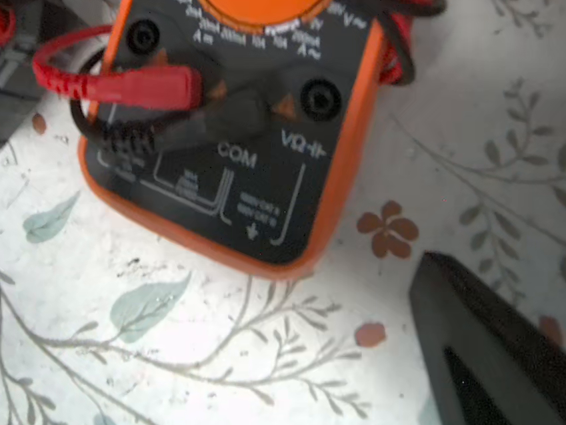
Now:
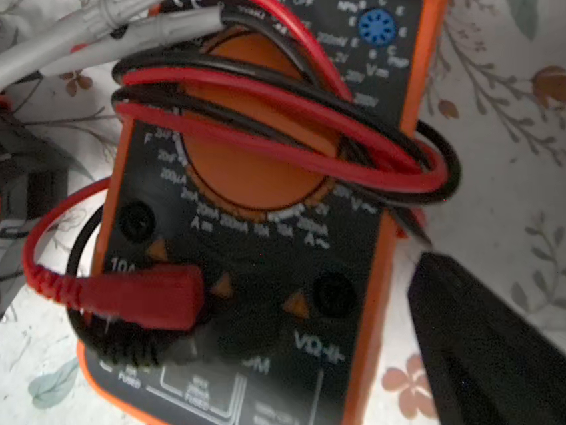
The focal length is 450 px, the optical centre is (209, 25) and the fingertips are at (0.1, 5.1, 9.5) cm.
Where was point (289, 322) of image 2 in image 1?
[277, 121]
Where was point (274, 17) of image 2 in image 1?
out of view
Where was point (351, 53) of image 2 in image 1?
out of view
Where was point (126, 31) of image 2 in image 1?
out of view
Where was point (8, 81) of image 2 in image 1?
out of view
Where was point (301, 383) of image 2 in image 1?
[284, 175]
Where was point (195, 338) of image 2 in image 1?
[190, 122]
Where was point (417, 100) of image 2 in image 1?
out of view
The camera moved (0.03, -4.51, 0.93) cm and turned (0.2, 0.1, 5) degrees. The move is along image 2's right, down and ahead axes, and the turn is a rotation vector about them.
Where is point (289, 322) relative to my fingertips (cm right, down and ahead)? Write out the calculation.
In image 1: (277, 121)
Lens distortion: small
With the camera's turn undone = (277, 121) rotated by (-0.2, -0.1, -5) degrees = (284, 116)
Parallax in y = 116 - 322 = -206 px
Pixels from centre = 116 - 25 = 91 px
Depth = (focal length * move down - pixels from centre * move ahead) / parallax = (450 * (-4.51) - 91 * 0.93) / (-206) = (-2029.5 - 84.63) / (-206) = -2114.13 / (-206) = 10.3 cm
Right of the camera ~ 1.8 cm
Down from the camera ~ 6.4 cm
From the fingertips = (right, down, depth) - fingertips = (1.8, 6.4, 10.3) - (0.1, 5.1, 9.5) = (1.7, 1.3, 0.8) cm
Between the fingers? maybe
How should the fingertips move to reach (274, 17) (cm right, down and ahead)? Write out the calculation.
In image 1: out of view, so can't triangulate
Estimated depth ~ 12.3 cm
Right of the camera = (x - centre x) * depth / focal length = (274 - 209) * 12.3 / 450 = 1.8 cm
Down from the camera = (y - centre y) * depth / focal length = (17 - 25) * 12.3 / 450 = -0.2 cm
From the fingertips = (right, down, depth) - fingertips = (1.8, -0.2, 12.3) - (0.1, 5.1, 9.5) = (1.7, -5.3, 2.8) cm
Between the fingers? no
